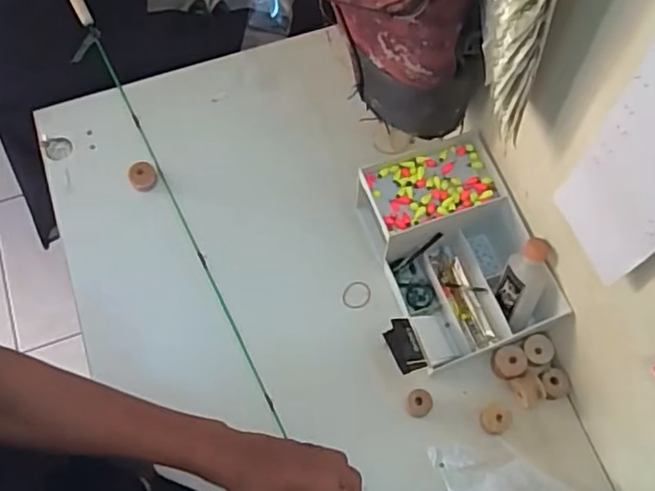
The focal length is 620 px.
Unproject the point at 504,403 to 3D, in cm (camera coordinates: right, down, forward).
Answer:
(19.5, 17.4, 68.6)

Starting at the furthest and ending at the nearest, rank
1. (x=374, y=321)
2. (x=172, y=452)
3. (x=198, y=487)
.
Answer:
(x=374, y=321)
(x=198, y=487)
(x=172, y=452)

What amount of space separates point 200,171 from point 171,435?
15.33 inches

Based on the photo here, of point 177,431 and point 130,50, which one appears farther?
point 130,50

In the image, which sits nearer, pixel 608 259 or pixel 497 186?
pixel 608 259

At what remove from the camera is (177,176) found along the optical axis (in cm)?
78.9

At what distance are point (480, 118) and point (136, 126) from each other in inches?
17.41

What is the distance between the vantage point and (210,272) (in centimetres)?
74.8

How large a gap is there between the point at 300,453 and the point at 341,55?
1.685 feet

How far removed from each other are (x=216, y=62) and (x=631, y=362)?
24.60 inches

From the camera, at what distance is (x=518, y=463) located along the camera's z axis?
0.66 metres

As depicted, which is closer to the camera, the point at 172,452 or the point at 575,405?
the point at 172,452

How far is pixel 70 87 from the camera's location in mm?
827

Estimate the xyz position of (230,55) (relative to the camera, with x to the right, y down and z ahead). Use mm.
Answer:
(-132, -259, 851)

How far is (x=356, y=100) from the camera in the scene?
0.81m

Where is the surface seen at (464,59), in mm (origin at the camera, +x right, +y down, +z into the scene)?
(130, -177, 591)

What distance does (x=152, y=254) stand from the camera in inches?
30.25

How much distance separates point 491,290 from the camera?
687mm

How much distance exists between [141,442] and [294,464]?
14.1 centimetres

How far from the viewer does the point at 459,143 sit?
0.71 meters

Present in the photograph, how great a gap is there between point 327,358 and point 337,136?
0.943ft

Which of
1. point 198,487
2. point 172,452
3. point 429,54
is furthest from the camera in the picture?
point 198,487

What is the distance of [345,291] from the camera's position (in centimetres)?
73.8
